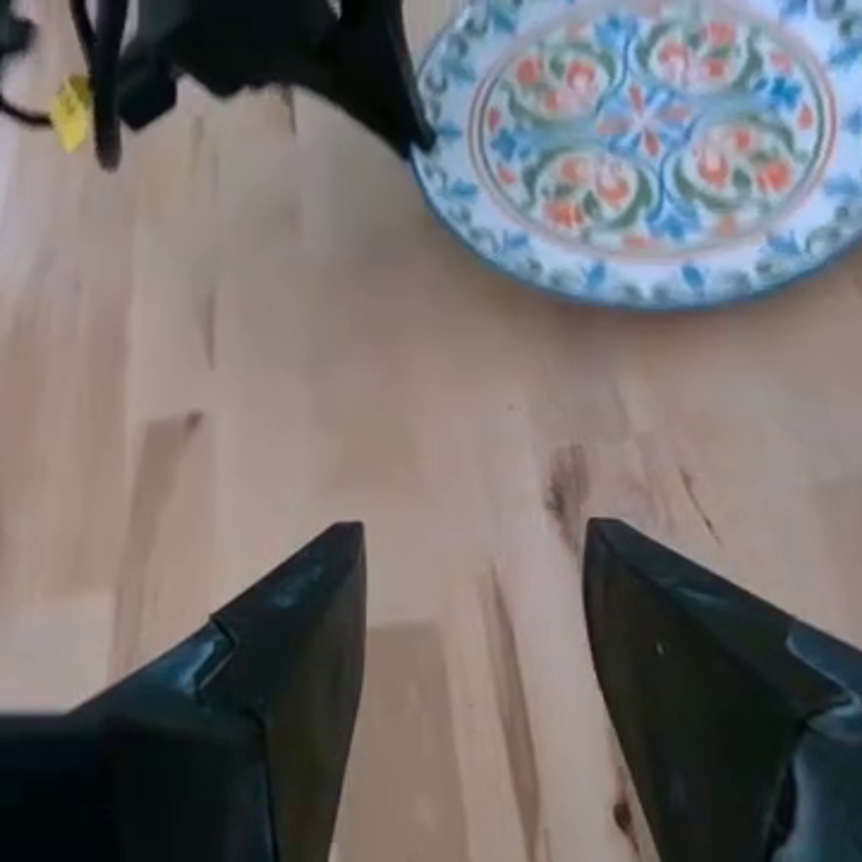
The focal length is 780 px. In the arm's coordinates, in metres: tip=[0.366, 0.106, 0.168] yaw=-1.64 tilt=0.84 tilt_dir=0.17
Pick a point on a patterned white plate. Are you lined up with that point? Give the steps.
Patterned white plate: at (678, 135)
Spot straight below the gripper: (568, 706)
Error right in the picture ~ 0.068 m
Error up in the picture ~ 0.230 m
Picture right, in the arm's axes = (cos(yaw), sin(yaw)) = (cos(-1.64), sin(-1.64)) = (-0.069, -0.998)
Picture up, in the arm's axes = (-sin(yaw), cos(yaw)) = (0.998, -0.069)
Move = error right * picture right + error up * picture up = 0.068 * (-0.069, -0.998) + 0.230 * (0.998, -0.069) = (0.225, -0.084) m
New position = tip + move = (0.366, 0.106) + (0.225, -0.084) = (0.591, 0.022) m
Length of the move = sqrt(0.225**2 + (-0.084)**2) = 0.240 m
Lined up (within 0.02 m)? 0.240 >= 0.02, so no
